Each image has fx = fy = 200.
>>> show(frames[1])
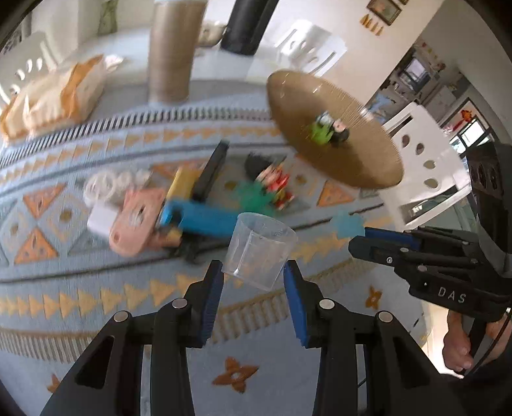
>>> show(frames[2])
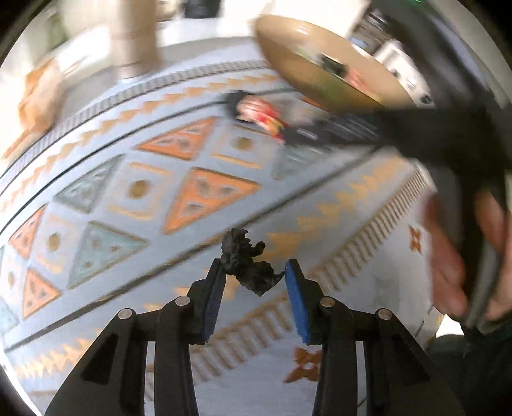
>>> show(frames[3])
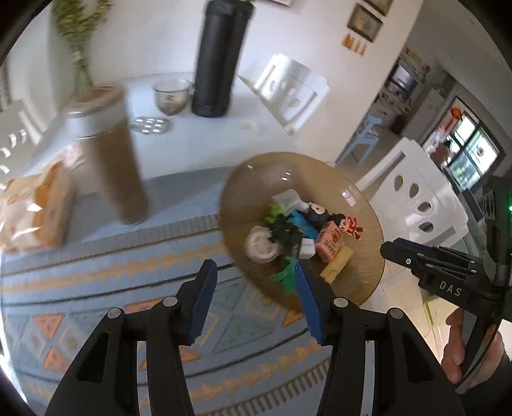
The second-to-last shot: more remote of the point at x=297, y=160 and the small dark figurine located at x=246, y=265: point at x=297, y=160
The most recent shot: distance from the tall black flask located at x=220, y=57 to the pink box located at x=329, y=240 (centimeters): 42.9
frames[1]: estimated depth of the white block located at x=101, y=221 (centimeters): 13.6
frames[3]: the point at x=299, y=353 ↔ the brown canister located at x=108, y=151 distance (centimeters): 33.6
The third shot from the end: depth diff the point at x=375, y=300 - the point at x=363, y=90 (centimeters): -100.1
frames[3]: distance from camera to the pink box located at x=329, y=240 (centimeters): 29.2
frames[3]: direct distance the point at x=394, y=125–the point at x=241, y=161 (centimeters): 490.4
